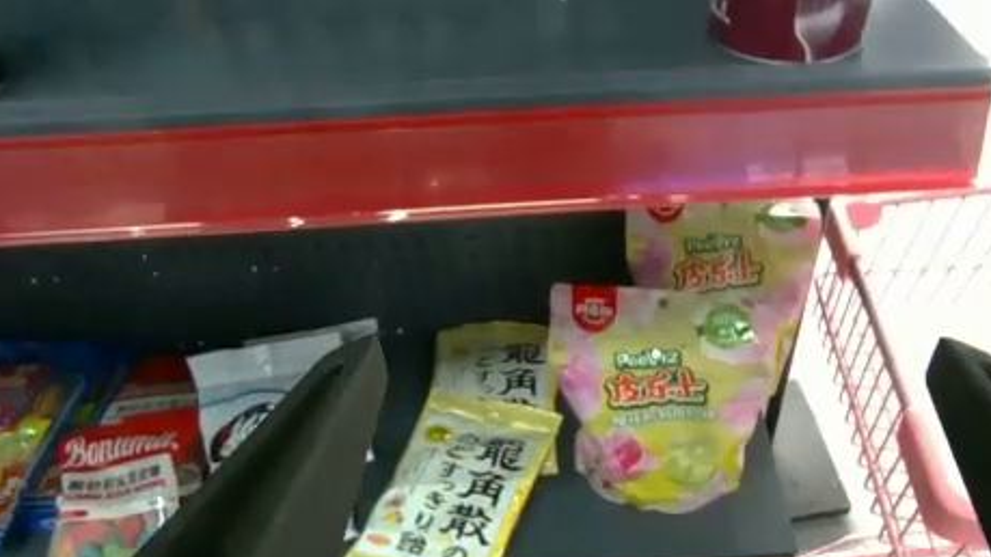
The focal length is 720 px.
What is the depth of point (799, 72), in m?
0.294
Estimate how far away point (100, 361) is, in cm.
73.9
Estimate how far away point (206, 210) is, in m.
0.285
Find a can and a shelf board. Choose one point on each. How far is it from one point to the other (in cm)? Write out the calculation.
Can: at (797, 35), depth ≈ 29.4 cm
Shelf board: at (229, 113), depth ≈ 27.4 cm
Gap across the image ≈ 22.7 cm
Depth gap = 29.4 − 27.4 = 2.0 cm
Total distance = √(gap across the image² + depth gap²) = √(22.7² + 2.0²) = 22.8 cm
